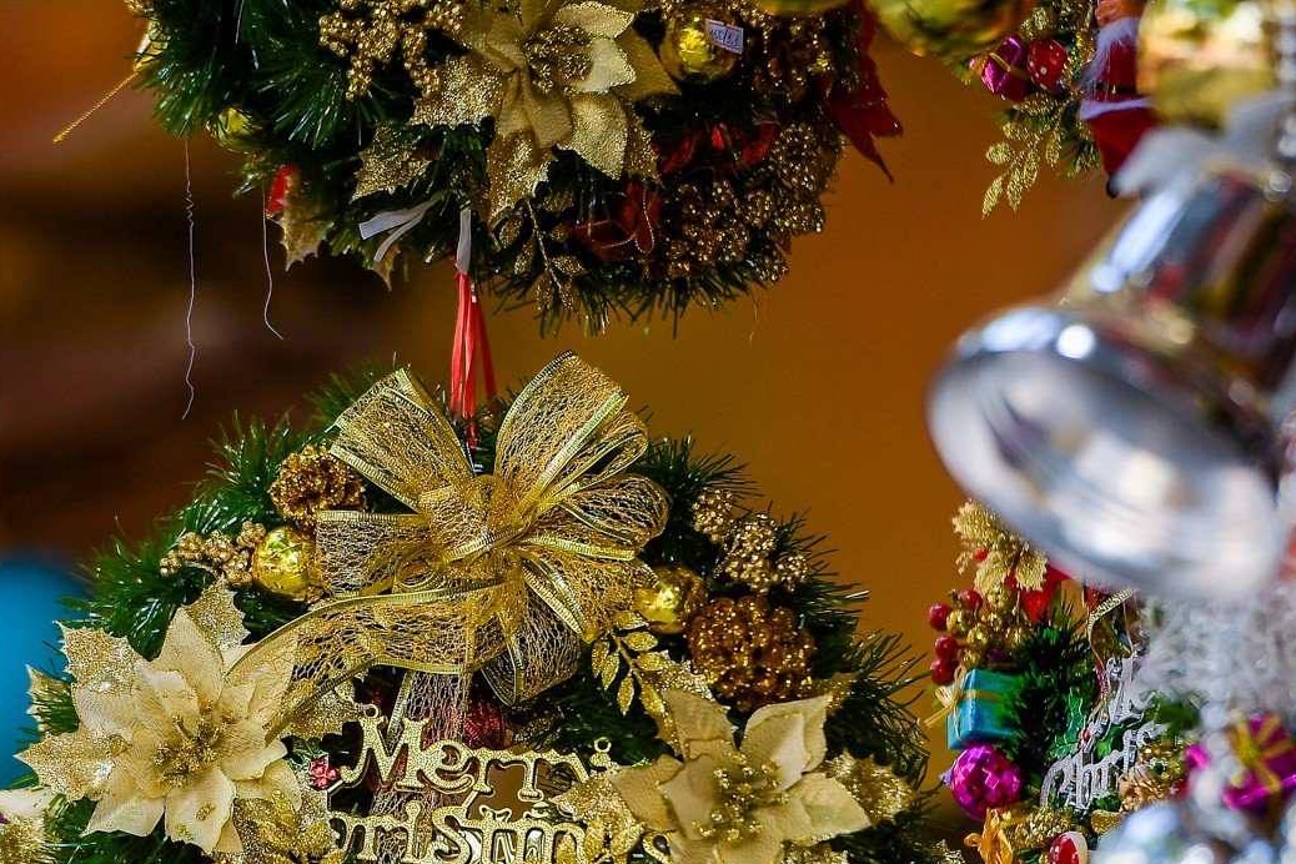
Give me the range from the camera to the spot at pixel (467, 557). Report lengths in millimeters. about 1276 millimeters
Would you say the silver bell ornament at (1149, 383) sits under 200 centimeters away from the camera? yes
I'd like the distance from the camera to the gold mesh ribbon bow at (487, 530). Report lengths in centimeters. about 128 centimeters
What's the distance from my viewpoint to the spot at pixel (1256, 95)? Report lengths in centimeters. about 97 centimeters
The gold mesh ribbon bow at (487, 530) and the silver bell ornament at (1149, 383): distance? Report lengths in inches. about 17 inches
